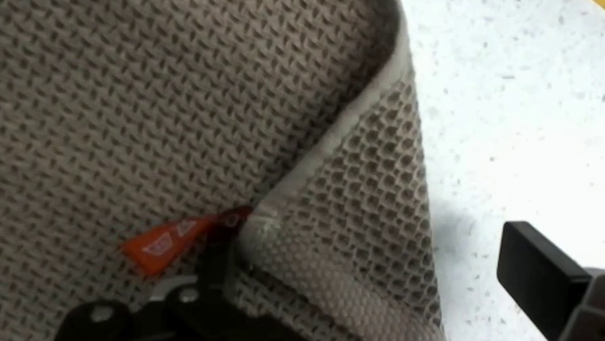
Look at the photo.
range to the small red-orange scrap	15.0 cm.
